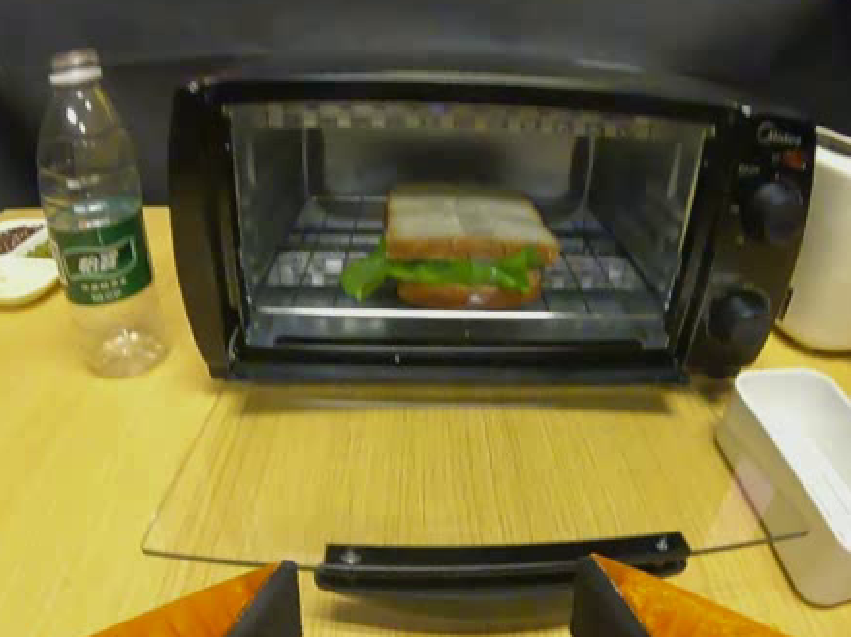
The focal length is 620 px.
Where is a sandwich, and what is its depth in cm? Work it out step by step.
Position in the image: (464, 252)
Edges: (380, 245), (559, 245)
Span in the image = 559 - 380 = 179 px
True span ~ 9.9 cm
Distance = focal length * true span / span in the image = 620 * 9.9 / 179 = 34.3 cm
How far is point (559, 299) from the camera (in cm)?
35.8
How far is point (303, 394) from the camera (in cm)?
34.1
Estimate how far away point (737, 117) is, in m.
0.258
